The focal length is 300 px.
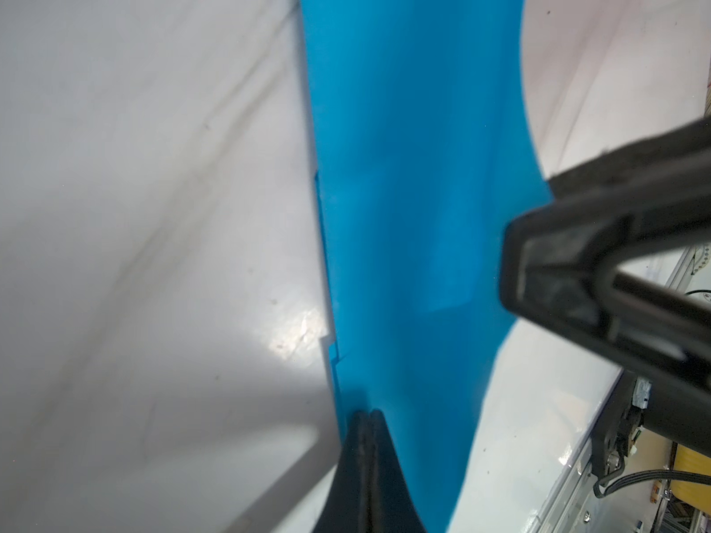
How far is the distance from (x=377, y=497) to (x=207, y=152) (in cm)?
7.6

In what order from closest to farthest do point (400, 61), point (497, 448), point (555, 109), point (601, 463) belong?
point (400, 61), point (555, 109), point (497, 448), point (601, 463)

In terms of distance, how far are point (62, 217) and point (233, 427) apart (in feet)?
0.180

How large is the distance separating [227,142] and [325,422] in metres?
0.077

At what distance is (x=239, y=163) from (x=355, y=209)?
1.20 inches

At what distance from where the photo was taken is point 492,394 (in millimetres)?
149

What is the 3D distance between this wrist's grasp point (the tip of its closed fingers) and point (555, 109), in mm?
157

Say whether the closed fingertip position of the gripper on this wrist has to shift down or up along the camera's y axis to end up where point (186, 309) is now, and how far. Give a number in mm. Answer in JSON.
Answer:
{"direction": "up", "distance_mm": 40}

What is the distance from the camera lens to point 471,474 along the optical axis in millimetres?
147

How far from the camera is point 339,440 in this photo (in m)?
0.097

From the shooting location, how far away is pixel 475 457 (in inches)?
5.79

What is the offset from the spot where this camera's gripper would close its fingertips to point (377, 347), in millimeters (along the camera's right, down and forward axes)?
(4, -24, 3)

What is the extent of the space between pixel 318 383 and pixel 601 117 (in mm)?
213

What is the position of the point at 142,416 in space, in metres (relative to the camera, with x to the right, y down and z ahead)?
(-0.044, 0.029, 0.065)

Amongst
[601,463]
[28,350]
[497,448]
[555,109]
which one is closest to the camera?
[28,350]

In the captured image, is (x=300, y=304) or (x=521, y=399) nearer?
(x=300, y=304)

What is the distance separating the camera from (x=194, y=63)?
58 millimetres

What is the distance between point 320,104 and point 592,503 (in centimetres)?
40.4

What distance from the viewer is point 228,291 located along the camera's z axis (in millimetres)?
70

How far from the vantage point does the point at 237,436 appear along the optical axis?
7.8cm

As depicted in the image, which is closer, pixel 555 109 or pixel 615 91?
pixel 555 109

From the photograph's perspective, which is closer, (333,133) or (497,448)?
(333,133)

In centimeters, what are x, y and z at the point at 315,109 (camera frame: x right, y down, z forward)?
(-0.9, -3.5, 7.0)

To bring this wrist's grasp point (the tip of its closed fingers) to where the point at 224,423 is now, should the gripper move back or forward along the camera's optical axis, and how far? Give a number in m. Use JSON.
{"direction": "back", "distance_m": 0.019}

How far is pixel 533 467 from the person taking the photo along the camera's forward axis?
19.2cm

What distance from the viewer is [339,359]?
9.1cm

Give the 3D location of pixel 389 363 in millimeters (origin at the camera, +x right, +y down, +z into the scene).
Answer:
(12, 31, 103)
